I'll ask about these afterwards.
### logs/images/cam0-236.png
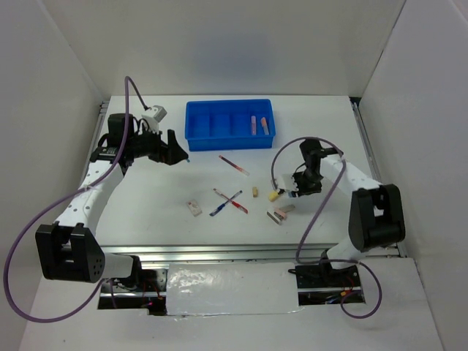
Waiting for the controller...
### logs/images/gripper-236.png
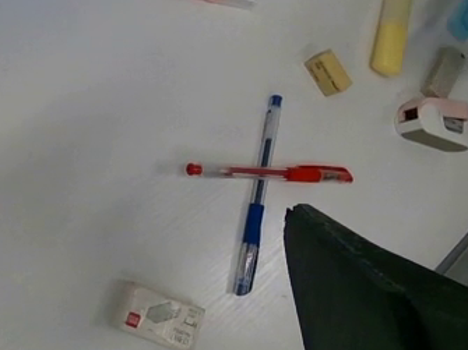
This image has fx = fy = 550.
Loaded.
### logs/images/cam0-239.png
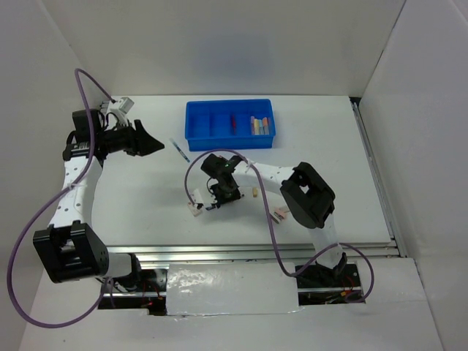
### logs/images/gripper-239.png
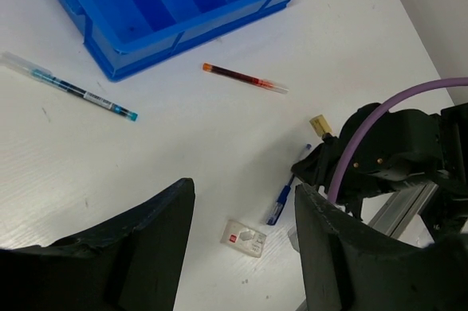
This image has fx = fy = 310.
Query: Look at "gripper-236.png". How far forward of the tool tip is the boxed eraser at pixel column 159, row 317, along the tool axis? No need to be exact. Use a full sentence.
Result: The forward offset of the boxed eraser at pixel column 159, row 317 from the gripper's fingertips along the gripper's pointing direction is 6 cm.
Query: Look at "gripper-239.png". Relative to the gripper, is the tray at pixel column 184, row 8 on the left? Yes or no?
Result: Yes.
